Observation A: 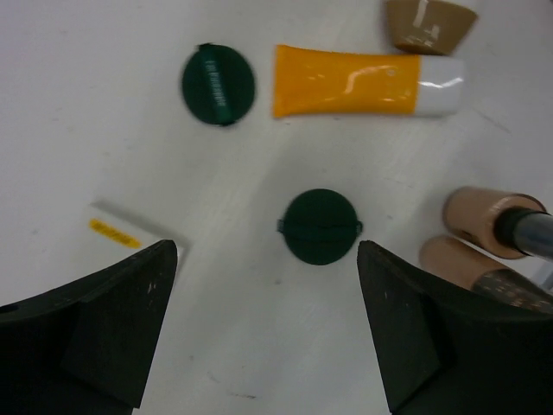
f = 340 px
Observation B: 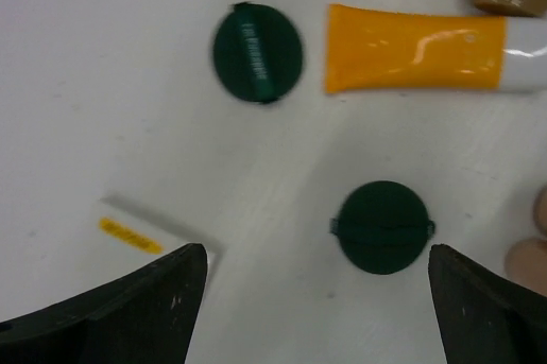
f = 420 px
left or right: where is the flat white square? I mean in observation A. left
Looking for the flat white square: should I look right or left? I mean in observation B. left
